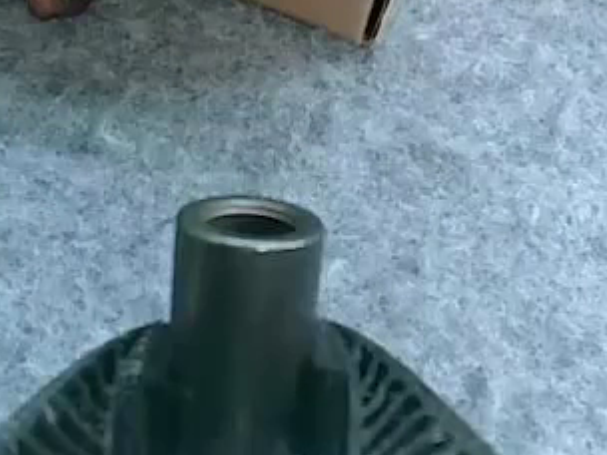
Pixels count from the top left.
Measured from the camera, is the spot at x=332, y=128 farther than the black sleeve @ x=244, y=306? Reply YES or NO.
YES.
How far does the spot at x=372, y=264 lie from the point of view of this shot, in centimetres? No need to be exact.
It's roughly 21 cm from the lens.
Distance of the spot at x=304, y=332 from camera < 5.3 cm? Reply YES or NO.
NO.
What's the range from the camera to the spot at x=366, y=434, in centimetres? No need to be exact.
The spot at x=366, y=434 sits about 10 cm away.
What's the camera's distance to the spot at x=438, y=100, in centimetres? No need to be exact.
The camera is 22 cm from the spot at x=438, y=100.
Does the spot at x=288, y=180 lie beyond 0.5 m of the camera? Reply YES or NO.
NO.
